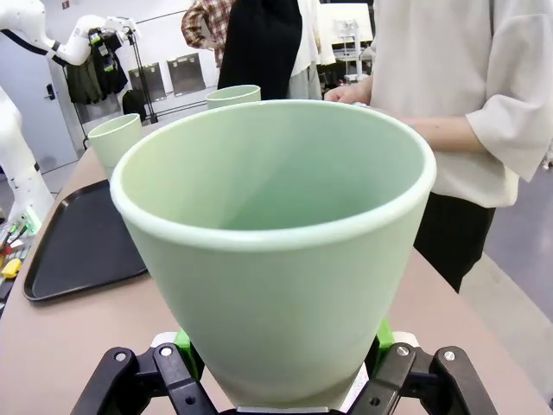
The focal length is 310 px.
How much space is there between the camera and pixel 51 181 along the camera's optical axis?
3.33 metres

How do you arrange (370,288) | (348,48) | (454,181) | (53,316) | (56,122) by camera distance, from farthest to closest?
(56,122), (348,48), (454,181), (53,316), (370,288)

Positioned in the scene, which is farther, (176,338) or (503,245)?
(503,245)

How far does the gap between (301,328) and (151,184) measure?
0.06 m

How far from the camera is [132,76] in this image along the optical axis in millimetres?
3495

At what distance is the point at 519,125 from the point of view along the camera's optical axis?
1.084 ft

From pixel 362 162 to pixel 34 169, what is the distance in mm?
982

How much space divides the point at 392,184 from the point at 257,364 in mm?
67

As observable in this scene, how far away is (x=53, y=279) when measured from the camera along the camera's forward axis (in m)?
0.38

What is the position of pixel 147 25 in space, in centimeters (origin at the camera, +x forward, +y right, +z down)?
(323.7, -165.1, -244.7)

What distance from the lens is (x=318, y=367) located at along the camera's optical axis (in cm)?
8.1

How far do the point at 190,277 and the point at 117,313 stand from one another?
333mm

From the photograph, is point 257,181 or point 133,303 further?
point 133,303

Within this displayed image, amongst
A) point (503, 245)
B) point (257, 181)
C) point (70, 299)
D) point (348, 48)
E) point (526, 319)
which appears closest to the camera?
point (257, 181)

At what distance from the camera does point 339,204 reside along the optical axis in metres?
0.12

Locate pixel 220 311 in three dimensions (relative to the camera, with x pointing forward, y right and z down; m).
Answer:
(0.065, -0.012, 0.020)

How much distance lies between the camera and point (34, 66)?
2772mm

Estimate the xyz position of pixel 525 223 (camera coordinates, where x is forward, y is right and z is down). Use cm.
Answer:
(153.8, 158.0, 4.0)

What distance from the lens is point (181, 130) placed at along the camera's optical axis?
3.96 inches

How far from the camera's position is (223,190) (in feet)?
0.40

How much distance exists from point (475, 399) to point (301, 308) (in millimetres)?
64

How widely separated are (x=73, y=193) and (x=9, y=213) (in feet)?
10.54

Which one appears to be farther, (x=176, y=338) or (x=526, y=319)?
(x=526, y=319)
